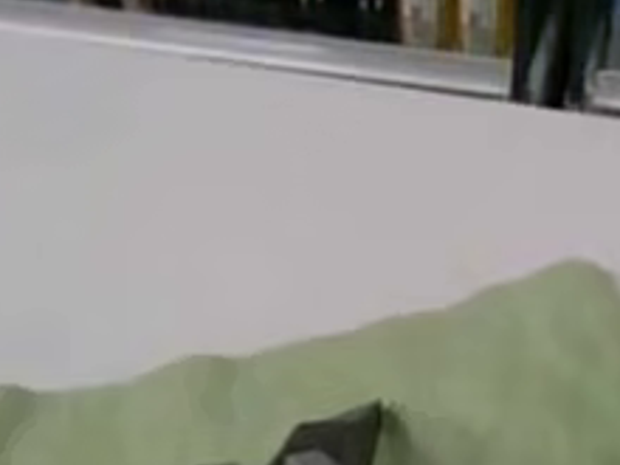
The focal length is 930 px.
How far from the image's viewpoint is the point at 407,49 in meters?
1.097

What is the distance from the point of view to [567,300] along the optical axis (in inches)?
9.18

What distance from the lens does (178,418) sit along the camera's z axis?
22.5cm

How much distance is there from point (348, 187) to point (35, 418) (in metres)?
0.100

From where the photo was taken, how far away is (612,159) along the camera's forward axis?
0.886ft

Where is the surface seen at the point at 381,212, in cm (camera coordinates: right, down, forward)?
(2.1, -0.6, 26.6)

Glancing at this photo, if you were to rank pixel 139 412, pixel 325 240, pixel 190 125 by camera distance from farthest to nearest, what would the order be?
pixel 190 125, pixel 325 240, pixel 139 412

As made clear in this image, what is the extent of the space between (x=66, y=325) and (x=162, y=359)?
1.11 inches

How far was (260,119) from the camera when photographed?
0.301 meters

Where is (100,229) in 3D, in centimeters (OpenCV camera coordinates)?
(-5.5, -0.1, 27.4)

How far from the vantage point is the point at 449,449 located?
21.2 cm

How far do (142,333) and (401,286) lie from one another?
65 millimetres

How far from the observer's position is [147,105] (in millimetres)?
312

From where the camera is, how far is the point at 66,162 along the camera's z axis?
297mm

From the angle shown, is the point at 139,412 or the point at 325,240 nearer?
the point at 139,412

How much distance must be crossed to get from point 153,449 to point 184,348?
28 mm

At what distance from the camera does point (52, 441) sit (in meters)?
0.226

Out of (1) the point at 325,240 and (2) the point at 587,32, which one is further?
(2) the point at 587,32

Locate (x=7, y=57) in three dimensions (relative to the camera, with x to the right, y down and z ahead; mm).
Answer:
(-96, -58, 338)

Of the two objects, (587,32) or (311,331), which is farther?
(587,32)

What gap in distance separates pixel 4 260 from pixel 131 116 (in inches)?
2.48

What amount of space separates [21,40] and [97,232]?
104 mm

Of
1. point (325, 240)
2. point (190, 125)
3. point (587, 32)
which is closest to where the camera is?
point (325, 240)
